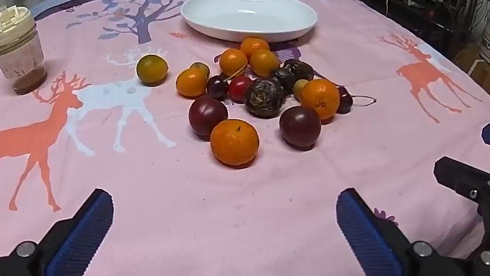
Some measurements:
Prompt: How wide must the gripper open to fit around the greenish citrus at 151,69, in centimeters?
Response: 4.3

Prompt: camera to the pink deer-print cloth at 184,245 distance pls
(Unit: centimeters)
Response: 18.3

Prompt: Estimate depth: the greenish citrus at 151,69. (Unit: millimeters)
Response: 337

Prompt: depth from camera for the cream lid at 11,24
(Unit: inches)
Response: 11.0

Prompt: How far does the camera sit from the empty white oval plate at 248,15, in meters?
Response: 0.534

